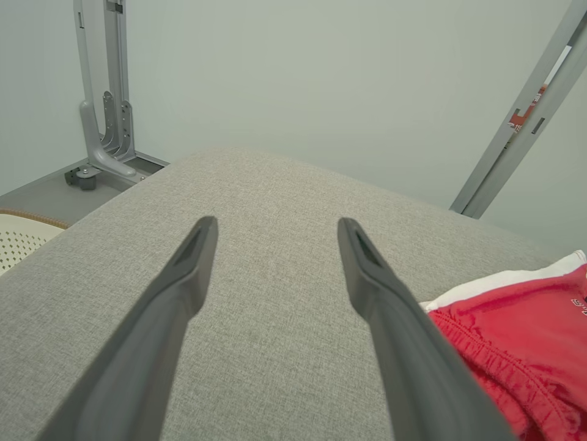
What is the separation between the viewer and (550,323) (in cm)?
27.4

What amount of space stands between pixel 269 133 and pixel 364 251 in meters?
0.754

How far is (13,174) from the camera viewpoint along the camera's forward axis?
641 millimetres

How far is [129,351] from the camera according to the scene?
0.058m

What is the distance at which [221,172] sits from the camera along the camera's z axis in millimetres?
412

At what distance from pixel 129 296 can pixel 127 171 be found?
29.76 inches

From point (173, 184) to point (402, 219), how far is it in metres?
0.303

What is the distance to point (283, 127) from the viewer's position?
78.3 centimetres

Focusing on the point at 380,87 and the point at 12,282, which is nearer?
the point at 12,282

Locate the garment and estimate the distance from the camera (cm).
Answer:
(550, 350), 24.6 cm

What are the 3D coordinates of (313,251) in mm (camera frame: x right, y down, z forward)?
(20, 32, 310)

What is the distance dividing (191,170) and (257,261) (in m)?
0.202

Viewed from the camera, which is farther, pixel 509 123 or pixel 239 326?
pixel 509 123

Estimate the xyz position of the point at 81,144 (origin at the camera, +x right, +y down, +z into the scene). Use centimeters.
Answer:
(-61.7, -22.0, 80.0)

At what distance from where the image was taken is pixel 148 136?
3.006ft

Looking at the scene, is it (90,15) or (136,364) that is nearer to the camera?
(136,364)

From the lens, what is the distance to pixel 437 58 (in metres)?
0.621

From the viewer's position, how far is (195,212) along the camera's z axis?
0.324m
